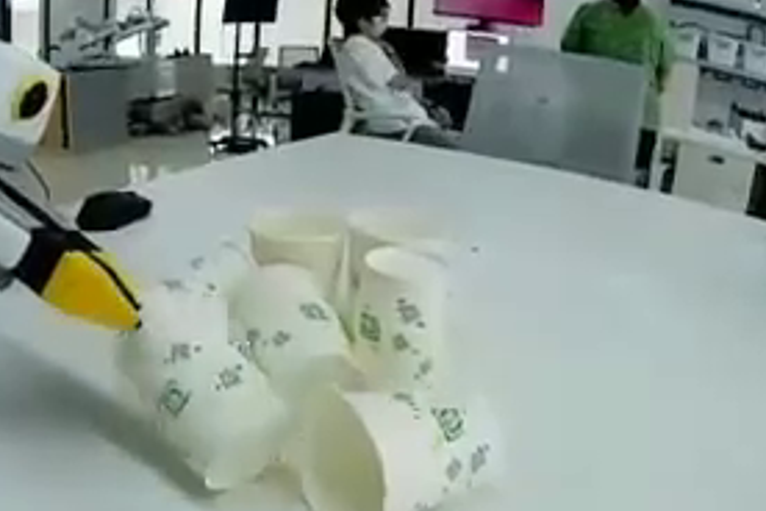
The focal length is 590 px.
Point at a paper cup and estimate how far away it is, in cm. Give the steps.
Location: (287, 237)
Edges: (253, 248), (342, 258)
Size in the image = sqrt((342 - 253)^2 + (258 - 248)^2) = 90 px
True size: about 6.0 cm
Distance from the camera = focal length * true size / size in the image = 590 * 6.0 / 90 = 39.3 cm
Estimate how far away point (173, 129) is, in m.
5.340
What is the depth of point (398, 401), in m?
0.262
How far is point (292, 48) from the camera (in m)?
5.141
